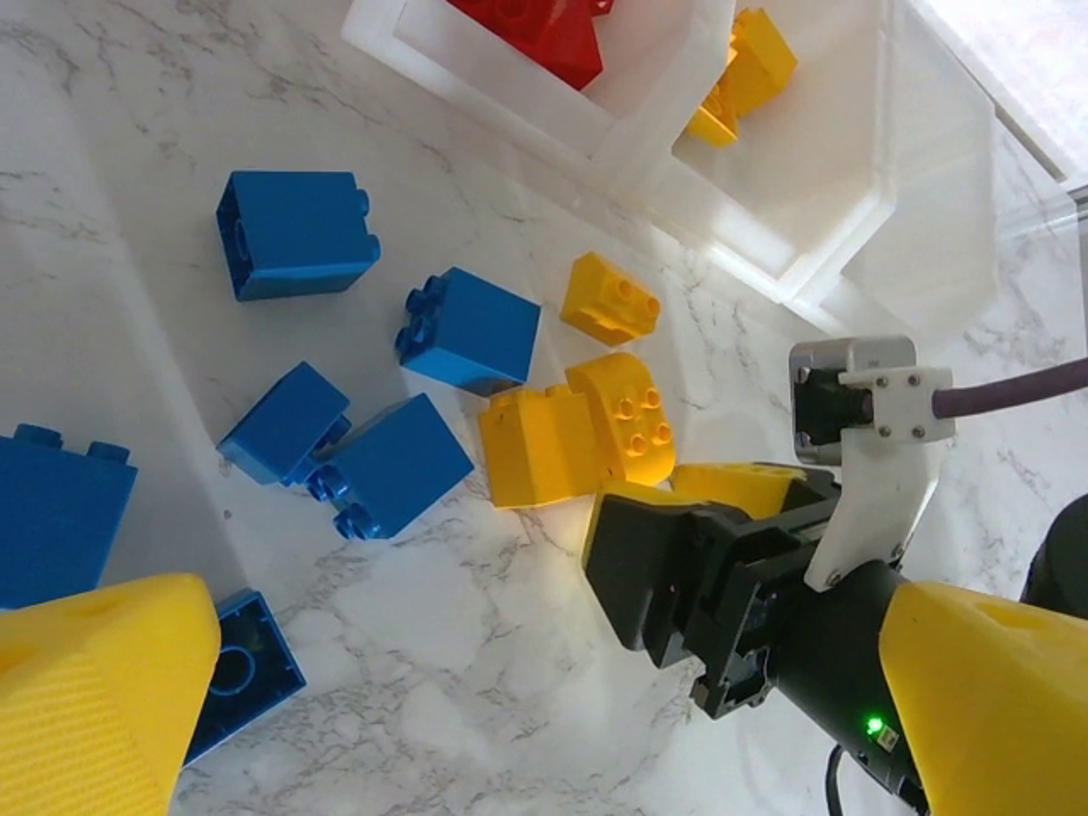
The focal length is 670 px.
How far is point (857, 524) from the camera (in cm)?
19.8
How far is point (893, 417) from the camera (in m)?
0.190
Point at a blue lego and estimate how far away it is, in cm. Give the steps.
Position in the image: (293, 228)
Opposite edges: (222, 237), (364, 223)
Size in the image = √((364 - 222)² + (237 - 223)²) = 143 px
True size ≈ 4.7 cm
Depth = focal length × true size / size in the image = 670 × 4.7 / 143 = 22.0 cm
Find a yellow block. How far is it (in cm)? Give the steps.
Position in the image: (606, 305)
Opposite edges: (570, 281), (653, 328)
Size in the image = √((653 - 570)² + (328 - 281)²) = 95 px
True size ≈ 4.2 cm
Depth = focal length × true size / size in the image = 670 × 4.2 / 95 = 29.6 cm
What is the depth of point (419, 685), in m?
0.236
